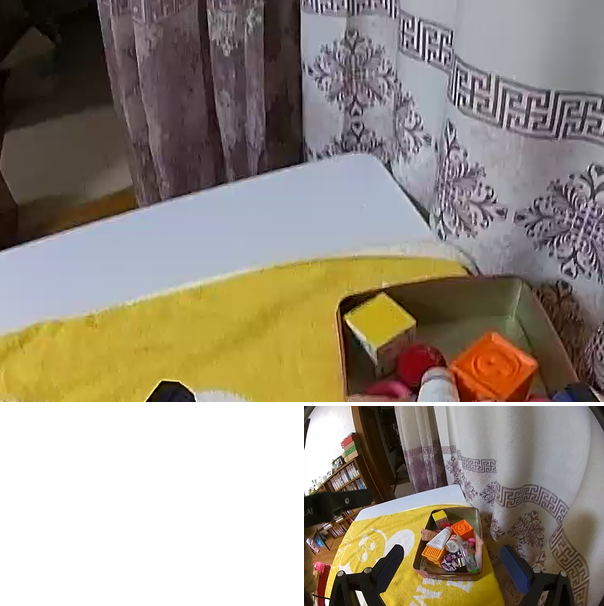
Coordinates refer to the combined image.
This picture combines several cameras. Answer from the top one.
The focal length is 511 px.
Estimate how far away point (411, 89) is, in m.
0.556
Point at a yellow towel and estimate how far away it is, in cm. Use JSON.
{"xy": [216, 345], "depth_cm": 47.2}
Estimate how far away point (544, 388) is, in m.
0.429
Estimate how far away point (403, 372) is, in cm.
41.9
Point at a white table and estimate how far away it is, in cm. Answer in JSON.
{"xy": [167, 237], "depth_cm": 59.4}
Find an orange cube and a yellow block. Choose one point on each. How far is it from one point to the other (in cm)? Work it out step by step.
Orange cube: at (494, 370), depth ≈ 38.7 cm
Yellow block: at (381, 324), depth ≈ 42.1 cm
Difference across the image ≈ 9.5 cm
Depth difference = 42.1 - 38.7 = 3.4 cm
Total distance = √(difference across the image² + depth difference²) = √(9.5² + 3.4²) = 10.1 cm
